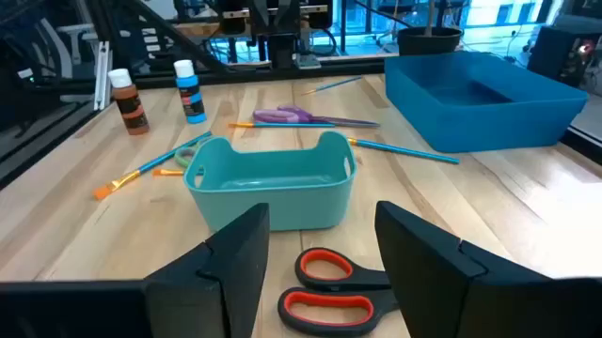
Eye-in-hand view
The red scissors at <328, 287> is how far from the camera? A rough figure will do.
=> That's 0.23 m.
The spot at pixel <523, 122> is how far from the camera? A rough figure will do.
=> That's 0.37 m.
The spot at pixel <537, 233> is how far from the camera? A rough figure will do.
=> That's 0.27 m.
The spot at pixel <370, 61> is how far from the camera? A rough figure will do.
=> That's 0.74 m.
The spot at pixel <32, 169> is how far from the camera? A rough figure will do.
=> That's 0.41 m.
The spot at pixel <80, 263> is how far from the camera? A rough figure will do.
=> That's 0.27 m.
